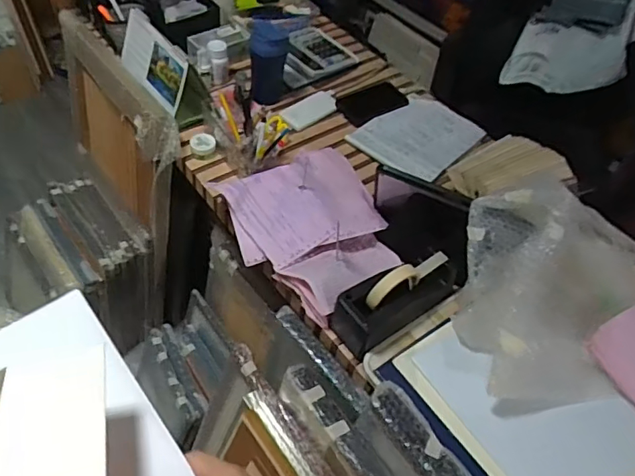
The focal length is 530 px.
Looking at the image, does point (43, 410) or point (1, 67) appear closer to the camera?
point (43, 410)

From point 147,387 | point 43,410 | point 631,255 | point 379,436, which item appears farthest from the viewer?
point 147,387

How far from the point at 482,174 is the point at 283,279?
1.392ft

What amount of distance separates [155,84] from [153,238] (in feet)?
1.174

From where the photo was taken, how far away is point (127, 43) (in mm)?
1128

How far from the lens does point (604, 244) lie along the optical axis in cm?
92.7

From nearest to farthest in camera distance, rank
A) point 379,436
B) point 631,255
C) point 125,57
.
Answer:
1. point 379,436
2. point 631,255
3. point 125,57

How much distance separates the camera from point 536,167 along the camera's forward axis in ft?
3.185

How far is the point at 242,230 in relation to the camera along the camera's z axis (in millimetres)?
892

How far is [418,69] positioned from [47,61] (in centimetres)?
157.7

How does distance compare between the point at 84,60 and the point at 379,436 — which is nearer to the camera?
the point at 379,436

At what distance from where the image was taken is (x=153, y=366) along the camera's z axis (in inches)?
51.14

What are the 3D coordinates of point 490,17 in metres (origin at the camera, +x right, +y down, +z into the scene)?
(0.524, -0.672, 1.661)

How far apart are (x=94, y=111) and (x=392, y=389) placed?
982mm

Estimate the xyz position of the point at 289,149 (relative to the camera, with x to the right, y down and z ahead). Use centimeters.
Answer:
(-6.0, -18.8, 112.5)

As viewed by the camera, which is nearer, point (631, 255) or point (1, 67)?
point (631, 255)

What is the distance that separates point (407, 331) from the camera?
2.723 feet

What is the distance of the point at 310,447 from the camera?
31.67 inches

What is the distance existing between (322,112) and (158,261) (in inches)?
21.58

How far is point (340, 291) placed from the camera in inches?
31.97

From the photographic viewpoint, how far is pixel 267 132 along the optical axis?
964 millimetres

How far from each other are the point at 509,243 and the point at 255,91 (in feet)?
2.148

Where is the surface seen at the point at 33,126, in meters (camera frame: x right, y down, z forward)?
(-1.157, -0.456, 2.096)
